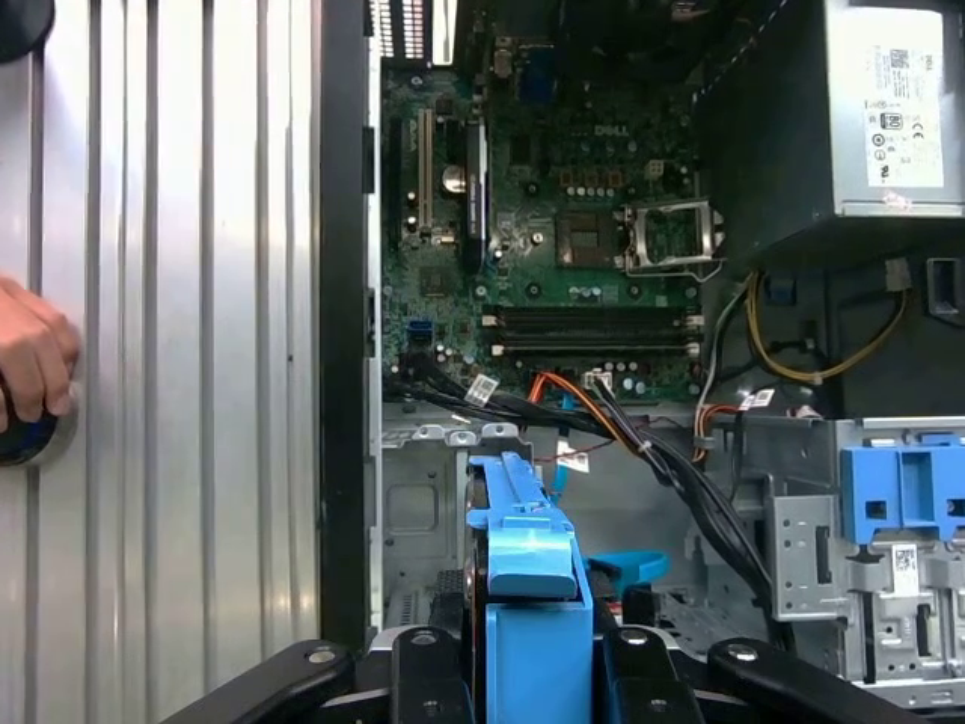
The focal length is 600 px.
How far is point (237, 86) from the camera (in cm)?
44.4
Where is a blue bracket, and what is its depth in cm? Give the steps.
Location: (537, 632)
Opposite edges: (488, 593), (587, 584)
Apparent size = √((587 - 488)² + (593 - 584)²) = 99 px
True size ≈ 2.0 cm
Distance from the camera = focal length × true size / apparent size = 600 × 2.0 / 99 = 12.1 cm
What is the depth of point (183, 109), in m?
0.440
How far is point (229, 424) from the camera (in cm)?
43.0
